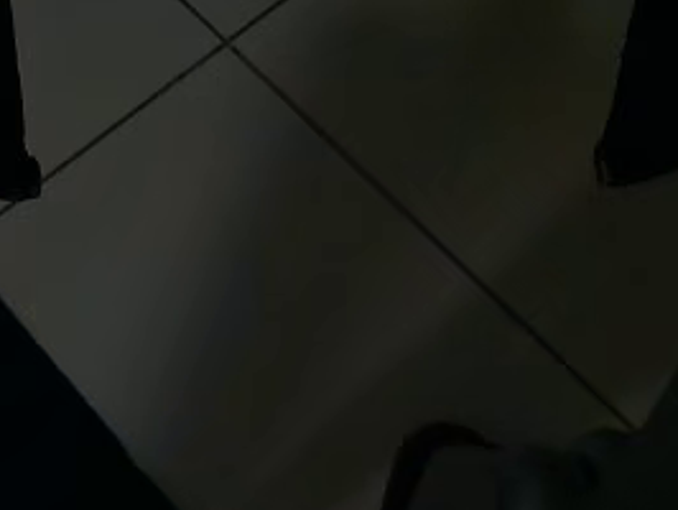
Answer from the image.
- Could you estimate how far the spot at pixel x=391, y=432 is from the camera? Roughly is fine.
- 60 cm, roughly.
- Guess how far the spot at pixel x=240, y=141 is from the lens. Roughly is fine.
- I'd say 68 cm.
- Find the distance between the spot at pixel x=138, y=29 and the camera. Roughly is fine.
- About 71 cm.
- What's the distance from my viewpoint to the spot at pixel x=6, y=299? Roughly is fine.
- Roughly 63 cm from the viewpoint.
- depth from camera for the spot at pixel x=345, y=302
Roughly is fine.
- Approximately 63 cm.
- How far does the camera sit from the spot at pixel x=516, y=223? Roughly is fine.
- 65 cm, roughly.
